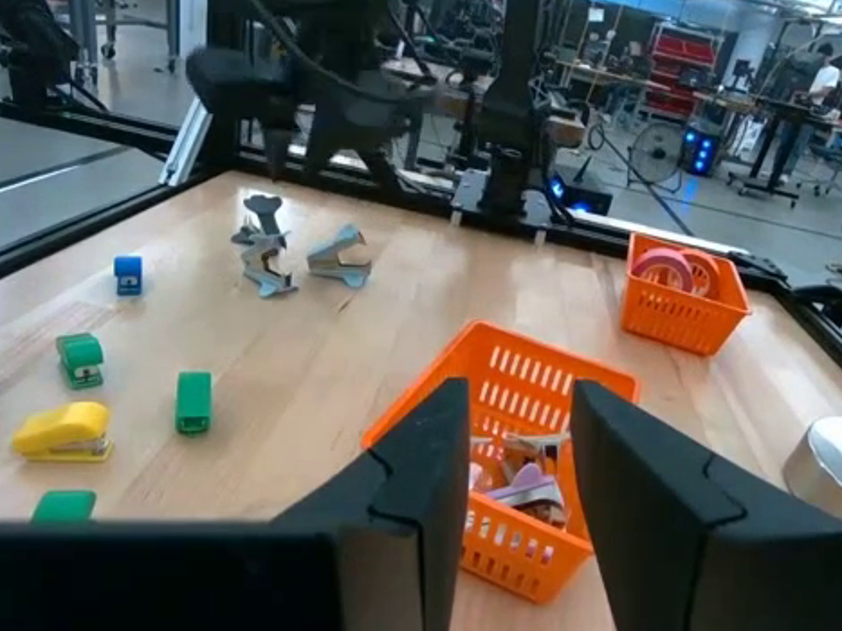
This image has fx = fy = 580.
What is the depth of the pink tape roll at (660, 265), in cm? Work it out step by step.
Real span ~ 5.8 cm
Edges: (636, 258), (691, 274)
Apparent span = sqrt((691 - 636)**2 + (274 - 258)**2) = 57 px
Depth = focal length * real span / apparent span = 580 * 5.8 / 57 = 59.0 cm
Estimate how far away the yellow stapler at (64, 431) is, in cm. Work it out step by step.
Real span ~ 3.9 cm
Edges: (17, 431), (105, 431)
Apparent span = 105 - 17 = 88 px
Depth = focal length * real span / apparent span = 580 * 3.9 / 88 = 25.7 cm
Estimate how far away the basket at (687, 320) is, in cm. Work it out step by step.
Real span ~ 10.3 cm
Edges: (627, 281), (743, 315)
Apparent span = sqrt((743 - 627)**2 + (315 - 281)**2) = 121 px
Depth = focal length * real span / apparent span = 580 * 10.3 / 121 = 49.4 cm
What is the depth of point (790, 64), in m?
3.696
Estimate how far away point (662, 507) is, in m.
0.066
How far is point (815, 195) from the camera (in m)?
4.108
